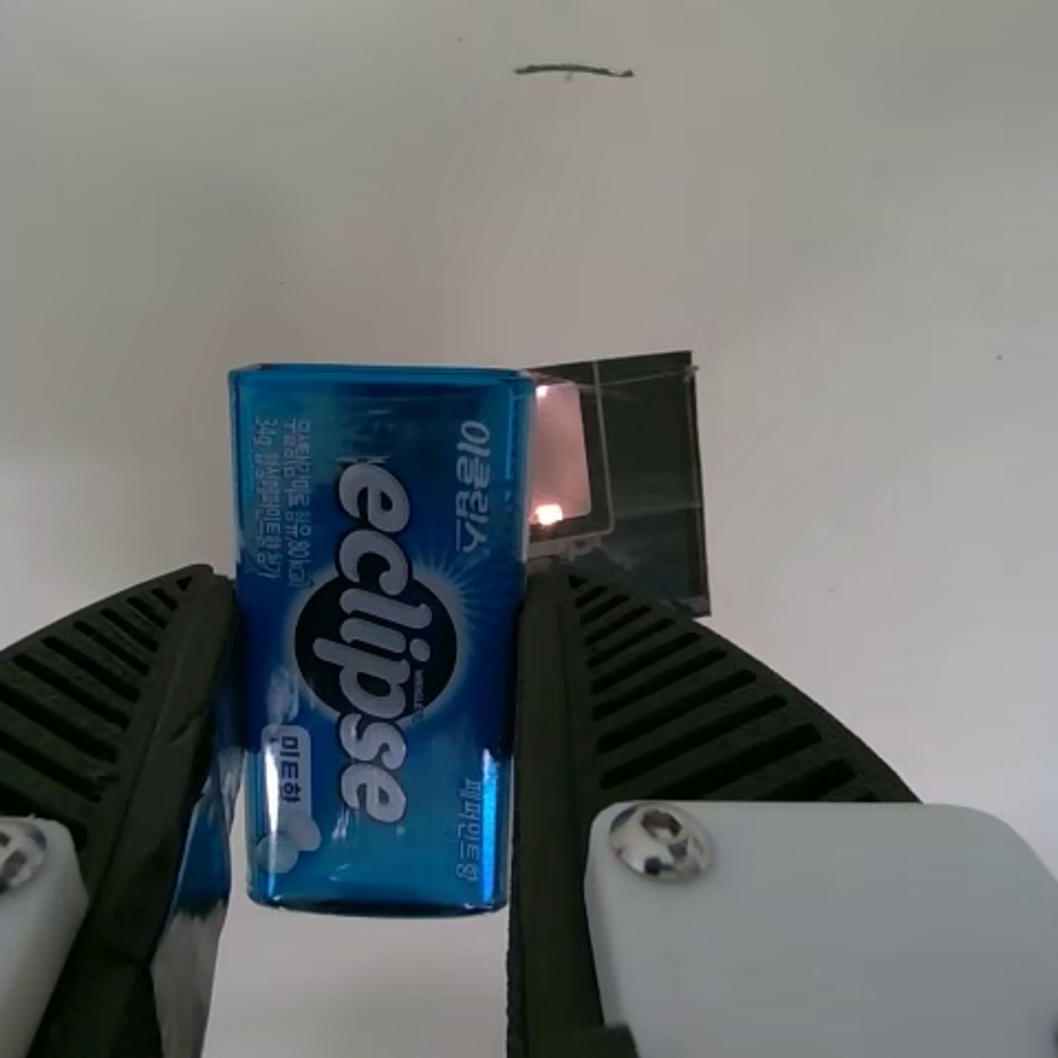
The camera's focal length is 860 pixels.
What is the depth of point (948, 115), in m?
0.169
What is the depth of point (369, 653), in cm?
11.2
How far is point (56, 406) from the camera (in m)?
0.168
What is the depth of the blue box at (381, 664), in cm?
11.5
